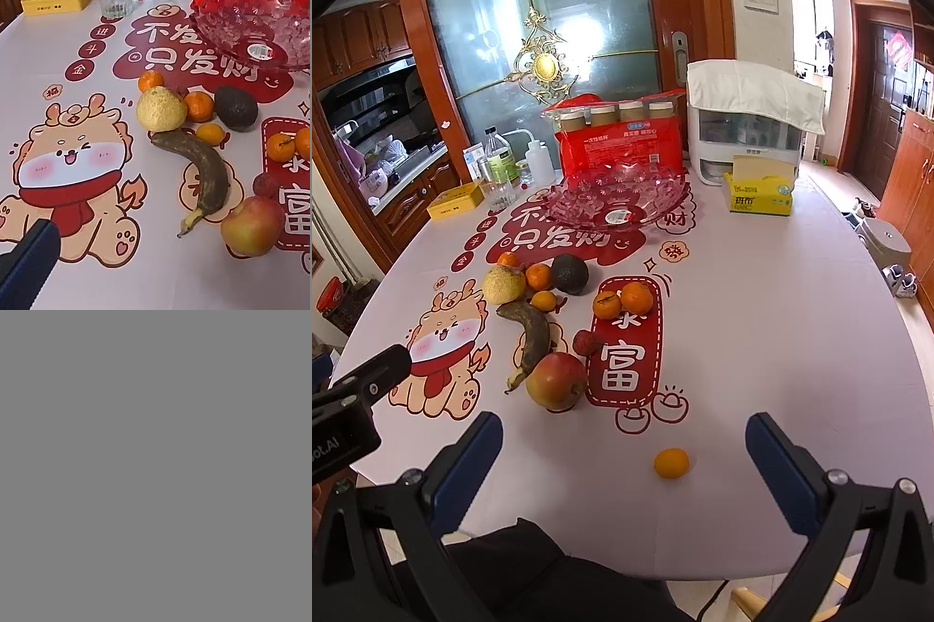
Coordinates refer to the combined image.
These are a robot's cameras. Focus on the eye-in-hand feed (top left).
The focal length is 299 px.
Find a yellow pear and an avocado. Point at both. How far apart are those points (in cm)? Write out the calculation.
Yellow pear: pixel (161, 110), depth ~ 37.1 cm
Avocado: pixel (235, 106), depth ~ 39.2 cm
Offset across the image ~ 9.9 cm
Depth offset = 39.2 - 37.1 = 2.1 cm
Total distance = sqrt(offset across the image**2 + depth offset**2) = sqrt(9.9**2 + 2.1**2) = 10.1 cm
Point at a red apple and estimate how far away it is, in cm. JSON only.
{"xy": [253, 225], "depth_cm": 28.0}
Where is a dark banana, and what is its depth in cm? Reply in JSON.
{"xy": [203, 173], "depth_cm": 35.6}
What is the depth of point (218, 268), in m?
0.306
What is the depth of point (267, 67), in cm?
42.7
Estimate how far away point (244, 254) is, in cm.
31.5
